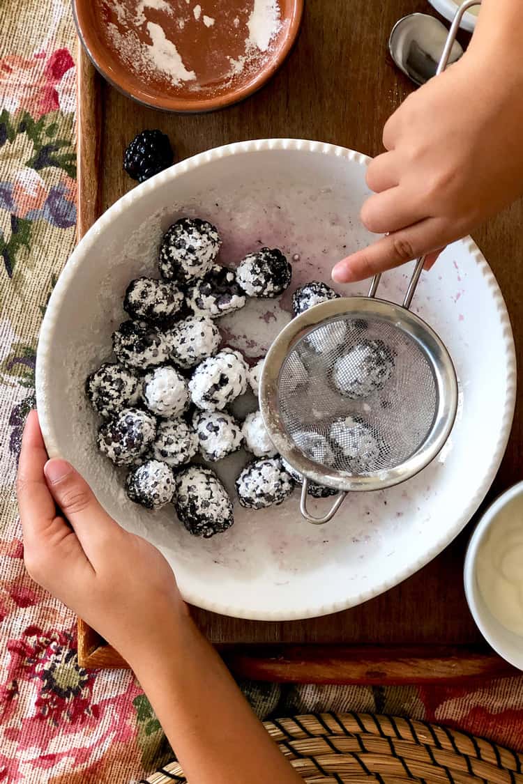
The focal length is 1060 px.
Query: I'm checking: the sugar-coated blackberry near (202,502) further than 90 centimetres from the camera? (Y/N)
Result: N
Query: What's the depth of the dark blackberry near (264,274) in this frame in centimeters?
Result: The camera is separated from the dark blackberry near (264,274) by 44.4 centimetres.
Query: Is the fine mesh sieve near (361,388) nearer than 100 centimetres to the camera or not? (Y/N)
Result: Y
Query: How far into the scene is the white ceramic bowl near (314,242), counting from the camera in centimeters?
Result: The camera is separated from the white ceramic bowl near (314,242) by 46.5 centimetres.
